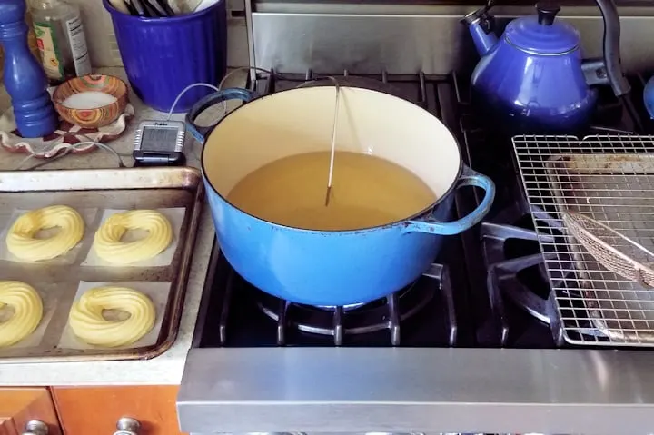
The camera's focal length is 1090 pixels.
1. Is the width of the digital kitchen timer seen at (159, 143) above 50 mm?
Yes.
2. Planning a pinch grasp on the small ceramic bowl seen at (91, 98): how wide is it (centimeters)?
9.3 cm.
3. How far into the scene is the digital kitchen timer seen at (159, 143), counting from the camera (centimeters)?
133.7 cm.
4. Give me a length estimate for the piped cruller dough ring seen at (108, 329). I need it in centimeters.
9.0 cm.
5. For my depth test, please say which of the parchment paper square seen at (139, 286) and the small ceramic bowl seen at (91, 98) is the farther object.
The small ceramic bowl.
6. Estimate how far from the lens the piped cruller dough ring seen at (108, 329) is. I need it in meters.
1.108 m.
